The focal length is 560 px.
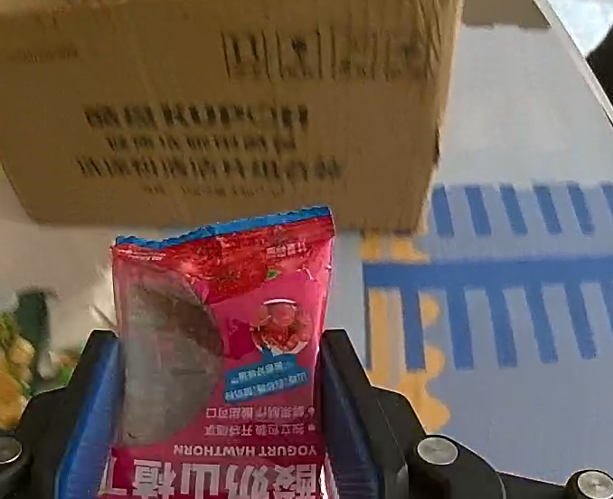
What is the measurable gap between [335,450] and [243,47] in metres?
0.16

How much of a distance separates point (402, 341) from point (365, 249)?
0.06 m

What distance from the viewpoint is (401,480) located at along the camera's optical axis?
79mm

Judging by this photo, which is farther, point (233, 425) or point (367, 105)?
point (367, 105)

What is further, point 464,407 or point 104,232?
point 104,232

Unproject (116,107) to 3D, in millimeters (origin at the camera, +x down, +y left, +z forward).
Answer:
(-64, 85, 236)

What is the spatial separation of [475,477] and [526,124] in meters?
0.34

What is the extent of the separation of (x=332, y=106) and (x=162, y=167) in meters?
0.09

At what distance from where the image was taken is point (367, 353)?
0.27 meters

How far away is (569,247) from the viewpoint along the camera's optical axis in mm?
302

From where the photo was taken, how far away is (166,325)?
11.7 centimetres

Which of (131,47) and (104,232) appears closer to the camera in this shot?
(131,47)

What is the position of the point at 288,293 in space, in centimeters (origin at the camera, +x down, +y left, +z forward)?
(1.0, 0.4, 12.1)

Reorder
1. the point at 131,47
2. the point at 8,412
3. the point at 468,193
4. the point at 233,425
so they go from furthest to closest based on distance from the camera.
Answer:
the point at 468,193, the point at 8,412, the point at 131,47, the point at 233,425

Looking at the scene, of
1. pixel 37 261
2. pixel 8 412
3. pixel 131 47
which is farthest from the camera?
pixel 37 261

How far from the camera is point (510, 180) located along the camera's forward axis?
333 millimetres

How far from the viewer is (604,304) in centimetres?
27.8

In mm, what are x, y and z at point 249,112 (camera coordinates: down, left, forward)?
(-59, 24, 236)

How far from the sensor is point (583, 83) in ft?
1.28

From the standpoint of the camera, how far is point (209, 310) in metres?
0.12

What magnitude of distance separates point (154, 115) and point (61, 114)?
47 millimetres

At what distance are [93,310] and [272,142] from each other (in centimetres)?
11.7

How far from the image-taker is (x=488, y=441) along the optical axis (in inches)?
9.41
